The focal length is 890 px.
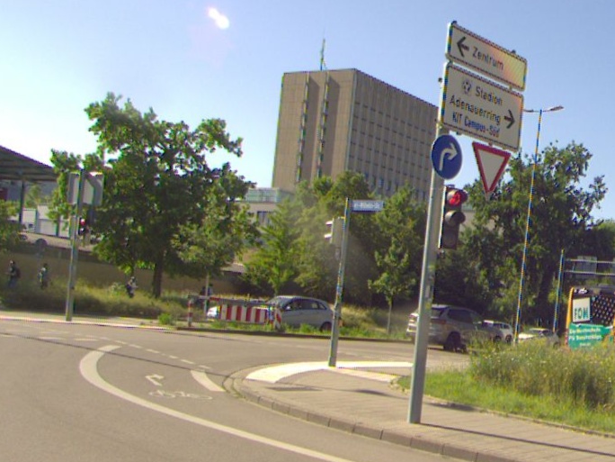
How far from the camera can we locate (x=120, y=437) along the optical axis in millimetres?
9661

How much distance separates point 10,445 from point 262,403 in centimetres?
546

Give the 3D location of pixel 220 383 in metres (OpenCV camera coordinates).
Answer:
(-1.44, 2.55, 15.96)

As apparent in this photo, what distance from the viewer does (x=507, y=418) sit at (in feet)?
43.2

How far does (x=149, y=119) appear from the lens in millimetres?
56202

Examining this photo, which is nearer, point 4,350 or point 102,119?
point 4,350

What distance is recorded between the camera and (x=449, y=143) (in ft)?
40.0

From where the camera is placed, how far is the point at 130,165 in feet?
188

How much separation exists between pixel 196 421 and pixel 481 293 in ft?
224

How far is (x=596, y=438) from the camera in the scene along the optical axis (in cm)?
1182

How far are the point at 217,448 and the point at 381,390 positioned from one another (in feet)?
22.2

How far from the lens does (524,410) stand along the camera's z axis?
44.0ft

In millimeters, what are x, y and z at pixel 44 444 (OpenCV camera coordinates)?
(-2341, 1905, 8742)

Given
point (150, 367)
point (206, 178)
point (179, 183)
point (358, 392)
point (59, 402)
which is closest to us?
point (59, 402)

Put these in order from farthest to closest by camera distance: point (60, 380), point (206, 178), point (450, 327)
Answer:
point (206, 178)
point (450, 327)
point (60, 380)

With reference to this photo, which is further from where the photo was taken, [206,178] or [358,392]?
[206,178]

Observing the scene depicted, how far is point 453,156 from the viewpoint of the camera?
40.1 feet

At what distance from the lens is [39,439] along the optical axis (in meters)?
9.06

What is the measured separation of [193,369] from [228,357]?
2.51m

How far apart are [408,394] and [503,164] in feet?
15.6

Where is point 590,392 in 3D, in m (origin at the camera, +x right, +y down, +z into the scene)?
(4.75, 2.59, 14.37)

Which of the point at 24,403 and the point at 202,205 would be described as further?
the point at 202,205

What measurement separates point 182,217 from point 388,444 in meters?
43.7
